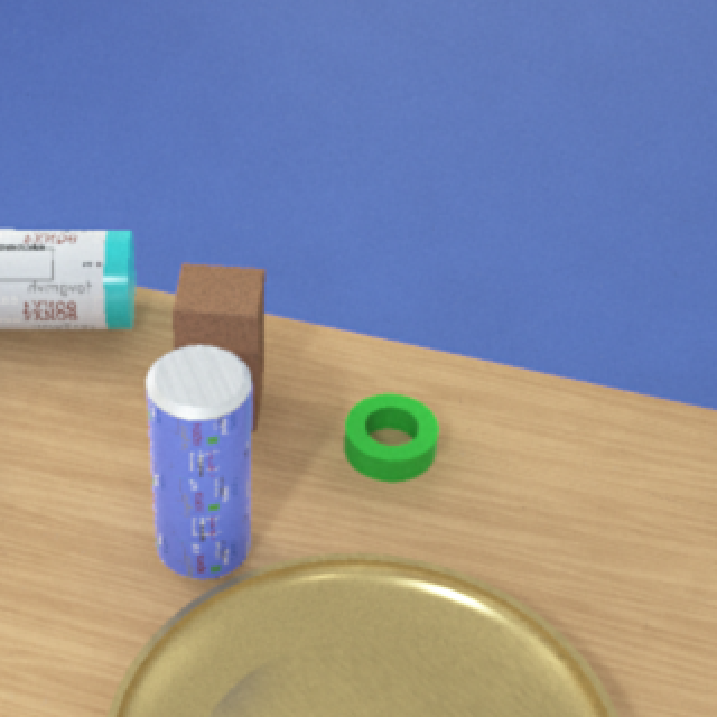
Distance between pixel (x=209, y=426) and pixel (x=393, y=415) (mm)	195
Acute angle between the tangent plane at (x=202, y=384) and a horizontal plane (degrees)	0
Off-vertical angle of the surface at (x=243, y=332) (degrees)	0
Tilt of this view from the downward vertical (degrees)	47
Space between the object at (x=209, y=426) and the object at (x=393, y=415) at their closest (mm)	80
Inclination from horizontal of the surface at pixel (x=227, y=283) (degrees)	0
